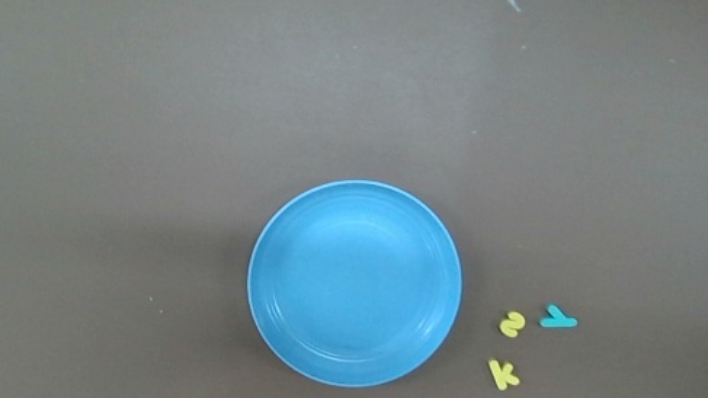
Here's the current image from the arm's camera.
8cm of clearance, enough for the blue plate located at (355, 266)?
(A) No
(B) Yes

A

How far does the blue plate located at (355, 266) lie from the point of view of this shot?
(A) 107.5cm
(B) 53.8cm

B

